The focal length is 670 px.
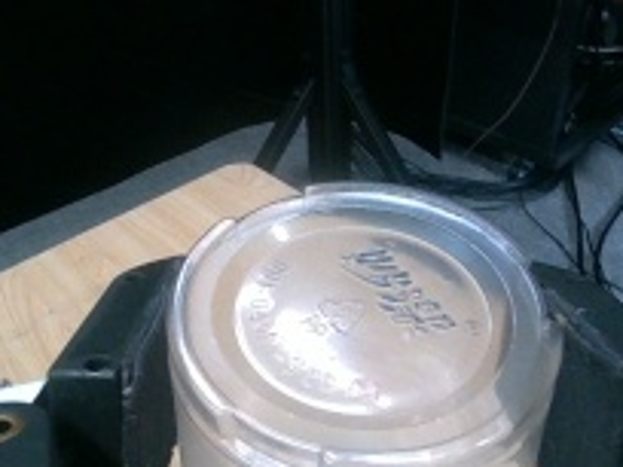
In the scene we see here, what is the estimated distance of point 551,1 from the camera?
144.2cm

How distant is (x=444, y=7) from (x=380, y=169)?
386 millimetres

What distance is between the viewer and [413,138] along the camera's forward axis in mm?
1753

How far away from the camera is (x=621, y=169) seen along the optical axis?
177.9 centimetres

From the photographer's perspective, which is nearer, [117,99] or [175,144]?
[117,99]

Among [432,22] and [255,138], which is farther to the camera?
[255,138]

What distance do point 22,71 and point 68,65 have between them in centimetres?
8.7

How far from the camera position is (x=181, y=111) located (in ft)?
4.868

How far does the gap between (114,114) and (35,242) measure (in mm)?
330

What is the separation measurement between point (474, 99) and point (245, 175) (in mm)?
1139

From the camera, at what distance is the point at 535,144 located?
5.424 ft

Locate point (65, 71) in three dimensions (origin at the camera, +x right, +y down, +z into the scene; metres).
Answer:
(-0.463, -0.303, 1.249)

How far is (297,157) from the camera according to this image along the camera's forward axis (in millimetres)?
1843

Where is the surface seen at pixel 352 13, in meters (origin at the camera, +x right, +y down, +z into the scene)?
(0.089, -0.482, 1.505)

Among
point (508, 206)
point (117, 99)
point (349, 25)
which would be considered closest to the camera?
point (117, 99)

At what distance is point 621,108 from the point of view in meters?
1.804

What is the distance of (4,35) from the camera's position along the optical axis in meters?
1.148

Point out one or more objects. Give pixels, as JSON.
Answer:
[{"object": "top cup", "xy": [352, 373]}]
